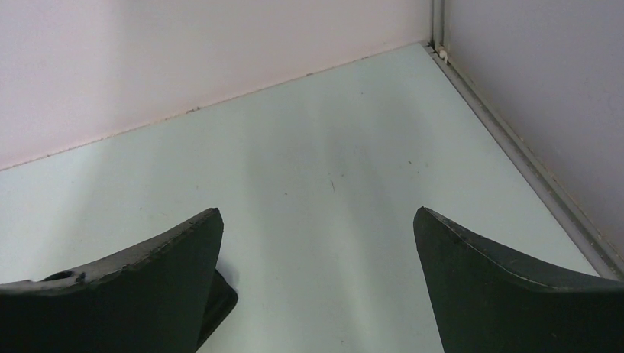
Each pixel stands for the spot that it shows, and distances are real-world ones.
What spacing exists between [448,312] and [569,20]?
398 millimetres

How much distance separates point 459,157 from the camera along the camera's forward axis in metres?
0.462

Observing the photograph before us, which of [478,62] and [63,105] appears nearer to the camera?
[478,62]

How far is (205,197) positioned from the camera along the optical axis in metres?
0.540

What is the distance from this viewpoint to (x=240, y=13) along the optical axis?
623 mm

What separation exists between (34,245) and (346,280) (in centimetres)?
54.9

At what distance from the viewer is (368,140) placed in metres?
0.532

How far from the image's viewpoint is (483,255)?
3.50 inches

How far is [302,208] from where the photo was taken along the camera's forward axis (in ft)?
1.553

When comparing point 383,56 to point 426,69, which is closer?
point 426,69

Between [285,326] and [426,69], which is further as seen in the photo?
[426,69]

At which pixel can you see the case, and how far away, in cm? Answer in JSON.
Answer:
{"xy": [218, 298], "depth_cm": 39.9}

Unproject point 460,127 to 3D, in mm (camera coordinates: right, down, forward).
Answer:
(227, -74, 498)

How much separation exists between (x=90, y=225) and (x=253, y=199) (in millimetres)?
300

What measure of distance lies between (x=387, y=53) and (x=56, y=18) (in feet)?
2.024

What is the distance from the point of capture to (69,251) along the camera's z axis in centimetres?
53.9

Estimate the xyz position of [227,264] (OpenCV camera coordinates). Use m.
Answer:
(-0.115, 0.120, 0.447)

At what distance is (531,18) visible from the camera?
0.404 metres
